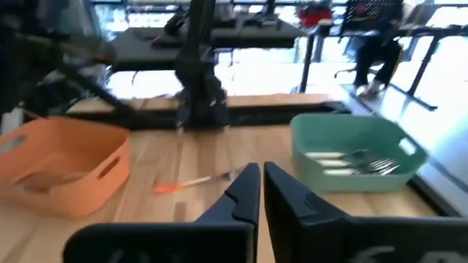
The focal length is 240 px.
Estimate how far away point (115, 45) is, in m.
0.937
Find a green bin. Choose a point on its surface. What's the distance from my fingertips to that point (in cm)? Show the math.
Where the fingertips would meet: at (261, 172), depth ≈ 10.9 cm
Green bin: at (345, 134), depth ≈ 48.0 cm
Ahead = object depth - fingertip depth = 48.0 - 10.9 = 37.1 cm
Right of the fingertips ≈ 20.6 cm
Down from the fingertips ≈ -1.3 cm
Total distance = √(ahead² + right² + down²) = √(37.1² + 20.6² + (-1.3)²) = 42.5 cm
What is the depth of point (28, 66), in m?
0.244
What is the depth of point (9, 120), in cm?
45.3
